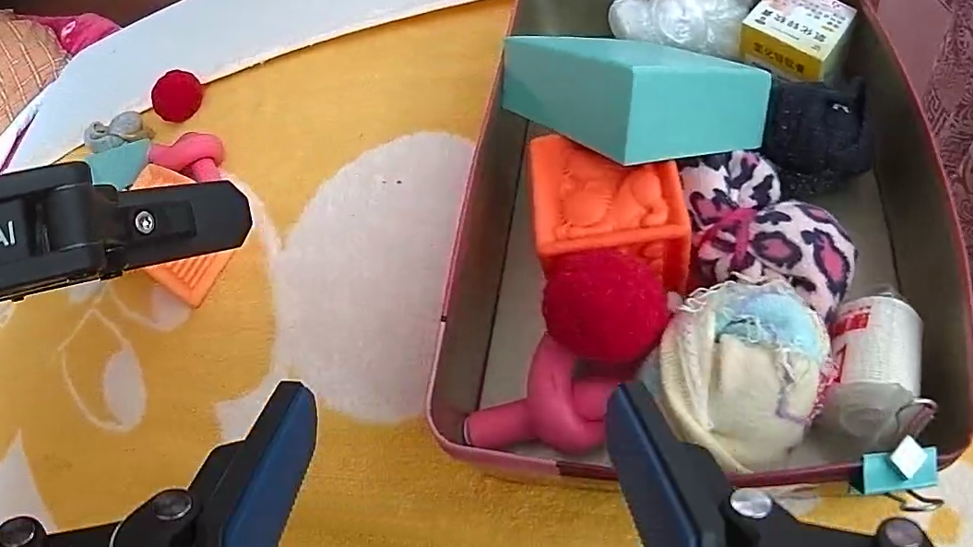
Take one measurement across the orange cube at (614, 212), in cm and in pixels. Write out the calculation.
Physical size: about 5.6 cm
Edge pixels: (531, 200), (689, 223)
Size in the image = sqrt((689 - 531)^2 + (223 - 200)^2) = 160 px
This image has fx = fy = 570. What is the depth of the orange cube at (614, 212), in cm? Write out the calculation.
Depth = focal length * physical size / size in the image = 570 * 5.6 / 160 = 19.9 cm
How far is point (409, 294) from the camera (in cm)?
26.1
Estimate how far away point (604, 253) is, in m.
0.18
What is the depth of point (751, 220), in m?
0.19
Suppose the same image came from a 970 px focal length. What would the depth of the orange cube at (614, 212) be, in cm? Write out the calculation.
Depth = focal length * physical size / size in the image = 970 * 5.6 / 160 = 34.0 cm
